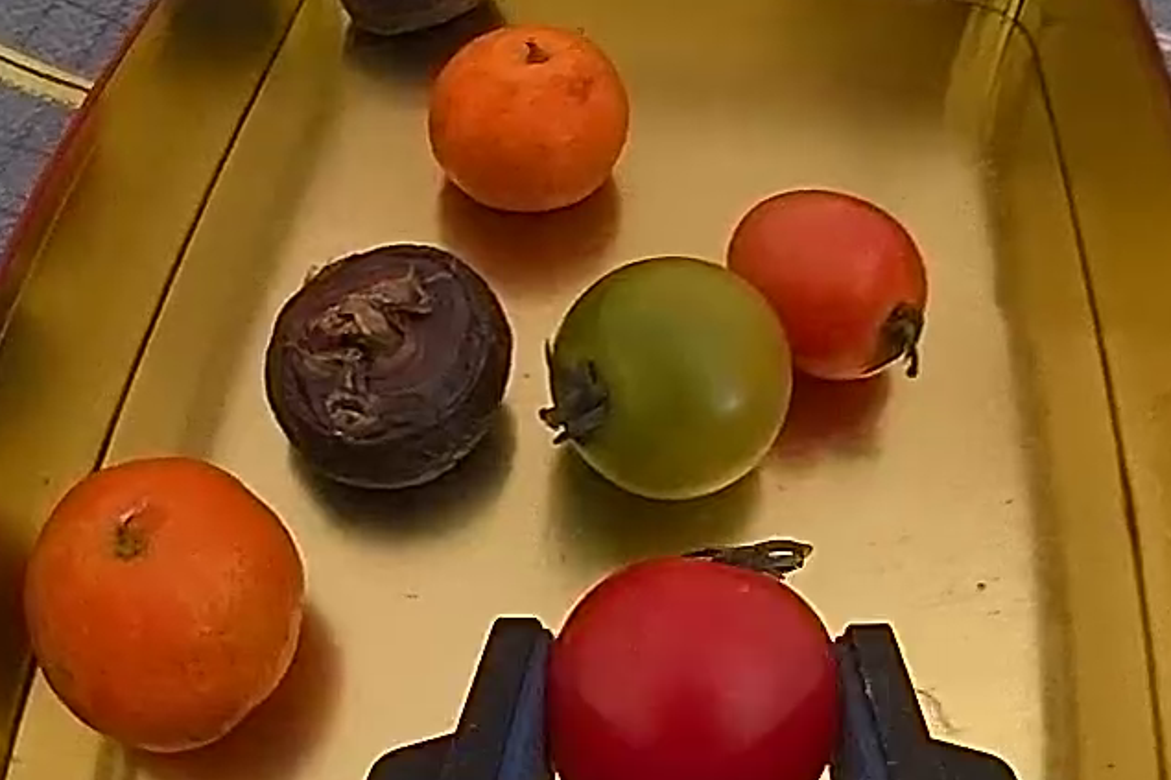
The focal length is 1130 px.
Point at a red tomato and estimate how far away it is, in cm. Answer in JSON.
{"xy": [690, 705], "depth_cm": 10.0}
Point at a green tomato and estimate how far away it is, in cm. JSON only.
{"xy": [670, 375], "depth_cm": 16.0}
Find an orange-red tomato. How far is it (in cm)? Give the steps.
Position in the image: (830, 284)
Edges: (827, 190), (827, 382)
Span in the image = 382 - 190 = 192 px
True span ≈ 3.1 cm
Distance from the camera = focal length * true span / span in the image = 1130 * 3.1 / 192 = 18.2 cm
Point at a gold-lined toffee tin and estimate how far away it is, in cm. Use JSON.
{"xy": [1159, 255], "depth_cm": 18.1}
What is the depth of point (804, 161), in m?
0.231
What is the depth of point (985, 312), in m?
0.211
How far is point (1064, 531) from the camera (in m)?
0.184
